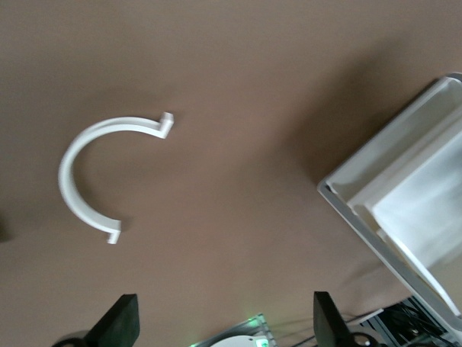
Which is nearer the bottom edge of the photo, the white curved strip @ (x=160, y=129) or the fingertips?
the fingertips

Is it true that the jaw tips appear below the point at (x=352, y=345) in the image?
no

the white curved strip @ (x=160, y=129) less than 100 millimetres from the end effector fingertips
no

